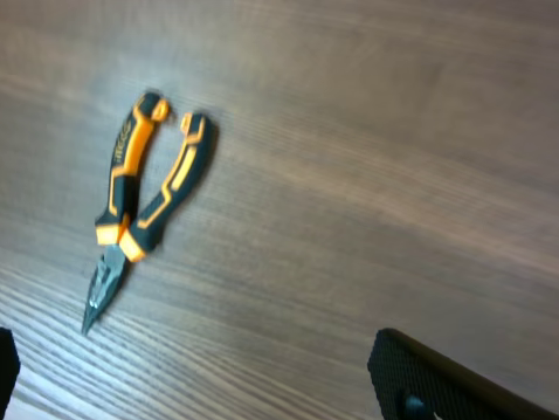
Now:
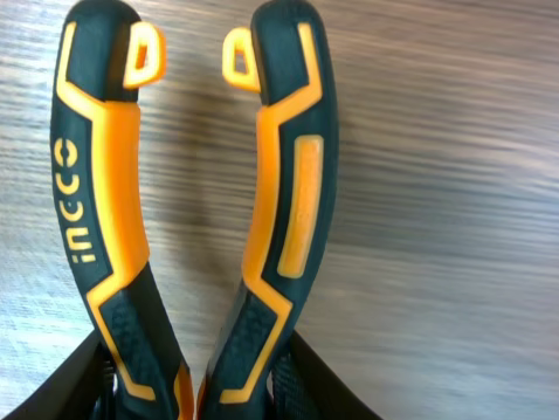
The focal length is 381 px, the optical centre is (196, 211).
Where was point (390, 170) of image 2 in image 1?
[322, 201]
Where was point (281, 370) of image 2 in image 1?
on the gripper
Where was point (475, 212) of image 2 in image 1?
[367, 233]
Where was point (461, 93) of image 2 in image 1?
[362, 168]
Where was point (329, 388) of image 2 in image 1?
on the gripper
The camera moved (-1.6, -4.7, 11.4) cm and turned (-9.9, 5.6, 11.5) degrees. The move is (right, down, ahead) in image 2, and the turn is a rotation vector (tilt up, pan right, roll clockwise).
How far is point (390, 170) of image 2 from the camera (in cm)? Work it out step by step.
In image 1: (322, 201)
Lens distortion: small
Without the rotation = (322, 201) rotated by (9.9, -5.6, -11.5) degrees = (274, 114)
Disparity in x = 274 - 390 = -116 px
Pixels from centre = 274 - 196 = 78 px
Depth = (focal length * move right - pixels from centre * move ahead) / disparity = (381 * (-1.6) - 78 * 11.4) / (-116) = (-609.6 - 889.2) / (-116) = -1498.8 / (-116) = 12.9 cm
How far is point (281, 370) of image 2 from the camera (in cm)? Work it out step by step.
In image 1: it moves with the camera, so can't triangulate
Depth by eye: about 7.8 cm
